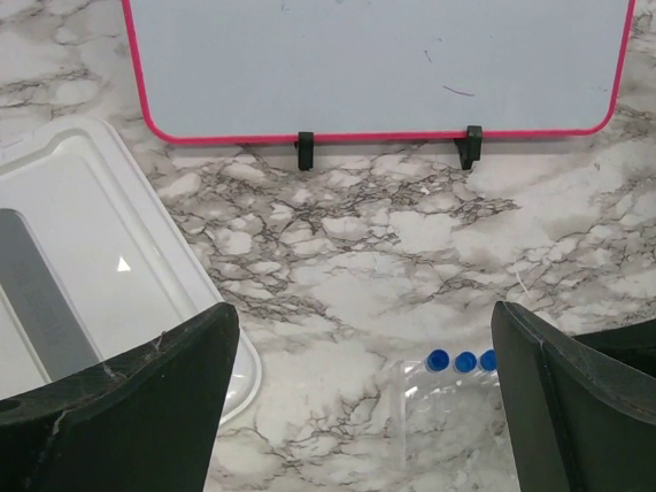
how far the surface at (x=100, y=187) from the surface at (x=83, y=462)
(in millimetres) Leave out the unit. 384
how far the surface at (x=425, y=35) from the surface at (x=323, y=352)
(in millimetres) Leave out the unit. 273
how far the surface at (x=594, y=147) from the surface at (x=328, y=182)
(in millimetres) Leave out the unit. 278
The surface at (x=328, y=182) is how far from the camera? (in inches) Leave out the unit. 17.8
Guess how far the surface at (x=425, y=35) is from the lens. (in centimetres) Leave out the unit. 40.7
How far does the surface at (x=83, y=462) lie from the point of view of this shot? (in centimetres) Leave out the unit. 7.7
